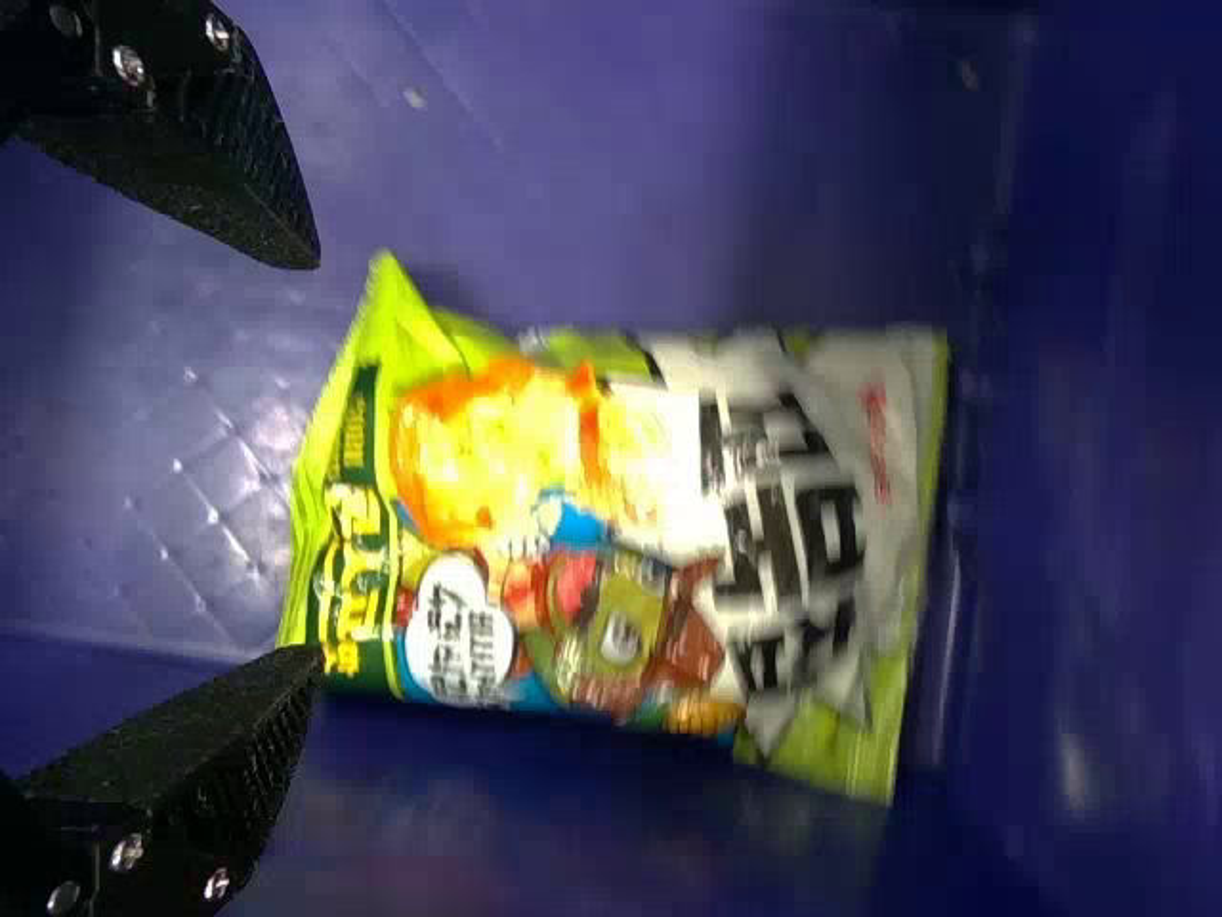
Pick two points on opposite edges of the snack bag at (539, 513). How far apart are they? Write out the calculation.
Physical span: about 23.4 cm
Endpoints: (293, 478), (924, 568)
Span in the image = sqrt((924 - 293)^2 + (568 - 478)^2) = 637 px
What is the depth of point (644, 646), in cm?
24.9
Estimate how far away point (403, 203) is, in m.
0.311
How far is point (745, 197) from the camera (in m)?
0.307
